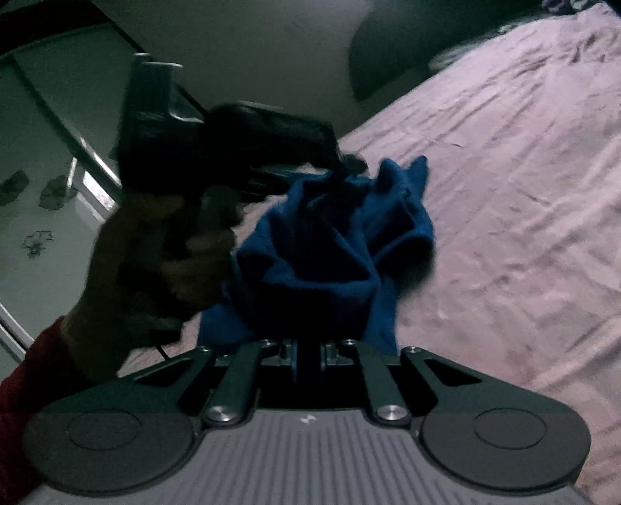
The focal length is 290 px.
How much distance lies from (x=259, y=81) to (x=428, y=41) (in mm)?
930

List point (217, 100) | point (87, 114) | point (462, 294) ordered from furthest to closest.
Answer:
point (217, 100)
point (87, 114)
point (462, 294)

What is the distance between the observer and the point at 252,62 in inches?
51.43

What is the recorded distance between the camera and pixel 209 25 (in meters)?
1.171

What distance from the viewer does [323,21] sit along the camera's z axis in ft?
3.653

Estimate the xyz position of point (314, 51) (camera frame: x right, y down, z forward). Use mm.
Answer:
(-2, -1123, 1222)

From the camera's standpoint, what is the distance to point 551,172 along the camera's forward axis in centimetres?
13.3

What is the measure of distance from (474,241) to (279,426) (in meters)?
0.147

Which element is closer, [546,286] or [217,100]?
[546,286]

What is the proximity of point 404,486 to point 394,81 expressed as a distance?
1.587m

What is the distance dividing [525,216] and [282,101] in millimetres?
1585

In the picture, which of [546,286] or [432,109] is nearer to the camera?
[546,286]

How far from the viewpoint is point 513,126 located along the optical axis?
196mm

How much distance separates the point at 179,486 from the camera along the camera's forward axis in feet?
0.113

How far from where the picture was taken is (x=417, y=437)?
50 mm

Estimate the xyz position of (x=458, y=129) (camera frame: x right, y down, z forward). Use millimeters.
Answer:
(158, -151, 268)

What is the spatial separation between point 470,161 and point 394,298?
5.67 inches

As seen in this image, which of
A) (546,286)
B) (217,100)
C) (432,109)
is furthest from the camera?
(217,100)

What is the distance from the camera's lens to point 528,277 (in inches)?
4.29

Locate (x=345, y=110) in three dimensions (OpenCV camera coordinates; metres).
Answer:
(0.162, -0.833, 1.400)

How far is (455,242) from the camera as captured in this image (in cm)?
16.3

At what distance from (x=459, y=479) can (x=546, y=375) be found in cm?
7.2

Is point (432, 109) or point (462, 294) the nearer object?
point (462, 294)
